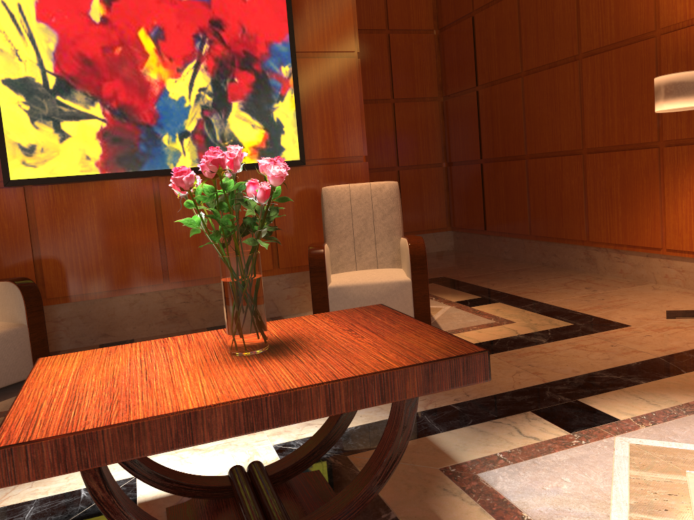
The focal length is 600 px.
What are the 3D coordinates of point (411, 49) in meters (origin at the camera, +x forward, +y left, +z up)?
(7.14, -0.77, 2.22)

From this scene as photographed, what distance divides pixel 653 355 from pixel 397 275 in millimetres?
1504

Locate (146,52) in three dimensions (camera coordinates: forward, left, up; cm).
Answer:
(405, 135, 124)

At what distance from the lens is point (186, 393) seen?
143 centimetres

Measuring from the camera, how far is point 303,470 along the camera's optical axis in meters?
1.96

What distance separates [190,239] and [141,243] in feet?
1.09

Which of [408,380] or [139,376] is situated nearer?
[408,380]

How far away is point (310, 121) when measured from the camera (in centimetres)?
453

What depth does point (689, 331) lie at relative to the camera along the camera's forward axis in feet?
11.1

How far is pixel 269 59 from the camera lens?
14.2 feet

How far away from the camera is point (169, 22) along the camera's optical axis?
4090 mm

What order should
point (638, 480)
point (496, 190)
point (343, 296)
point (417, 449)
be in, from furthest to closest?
point (496, 190)
point (343, 296)
point (417, 449)
point (638, 480)

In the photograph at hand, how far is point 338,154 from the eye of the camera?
4.62 m

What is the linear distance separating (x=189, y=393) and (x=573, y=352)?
2.36 meters

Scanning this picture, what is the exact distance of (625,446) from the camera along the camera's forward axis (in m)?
2.10

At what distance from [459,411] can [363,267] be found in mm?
1708

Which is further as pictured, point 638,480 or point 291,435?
point 291,435

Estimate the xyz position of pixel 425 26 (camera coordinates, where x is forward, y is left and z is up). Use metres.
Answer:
(7.19, -0.94, 2.51)

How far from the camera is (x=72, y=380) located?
5.26 ft

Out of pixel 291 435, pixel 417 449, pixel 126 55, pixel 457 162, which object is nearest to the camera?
pixel 417 449

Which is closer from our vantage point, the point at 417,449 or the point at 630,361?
the point at 417,449

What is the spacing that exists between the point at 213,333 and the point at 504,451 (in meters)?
1.11

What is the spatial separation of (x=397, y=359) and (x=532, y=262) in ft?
16.0
